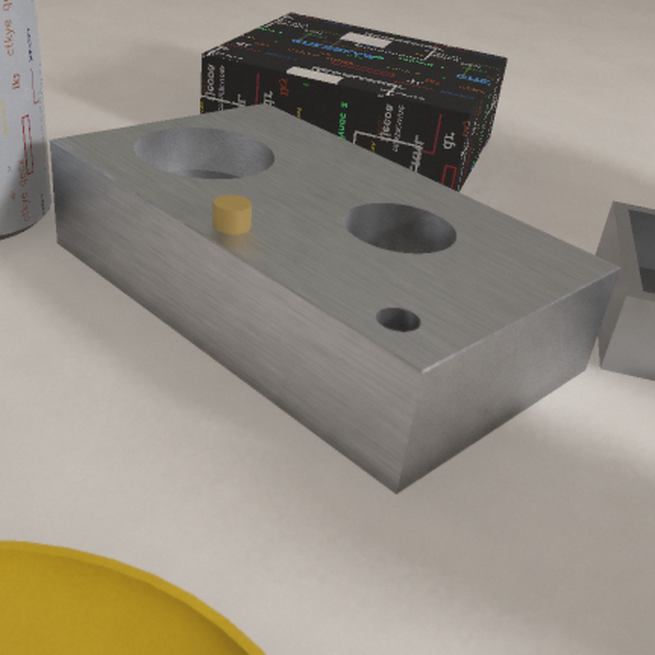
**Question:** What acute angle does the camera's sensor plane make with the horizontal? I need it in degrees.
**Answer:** 58

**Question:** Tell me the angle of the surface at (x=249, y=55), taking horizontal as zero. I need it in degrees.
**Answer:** 1

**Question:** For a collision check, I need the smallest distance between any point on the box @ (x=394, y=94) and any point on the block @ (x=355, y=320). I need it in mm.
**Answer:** 31

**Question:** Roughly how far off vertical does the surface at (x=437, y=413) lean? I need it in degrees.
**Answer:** 0

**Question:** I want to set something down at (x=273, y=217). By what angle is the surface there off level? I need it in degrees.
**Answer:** 0

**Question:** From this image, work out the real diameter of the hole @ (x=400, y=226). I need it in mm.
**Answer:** 37

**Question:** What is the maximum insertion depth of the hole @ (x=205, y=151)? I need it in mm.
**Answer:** 17

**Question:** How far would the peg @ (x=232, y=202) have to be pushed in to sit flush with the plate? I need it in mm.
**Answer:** 8

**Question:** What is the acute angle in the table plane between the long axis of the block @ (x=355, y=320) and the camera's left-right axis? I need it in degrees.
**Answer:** 45

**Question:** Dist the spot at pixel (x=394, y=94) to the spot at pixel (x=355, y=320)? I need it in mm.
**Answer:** 189

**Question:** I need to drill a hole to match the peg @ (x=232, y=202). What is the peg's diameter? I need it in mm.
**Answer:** 11

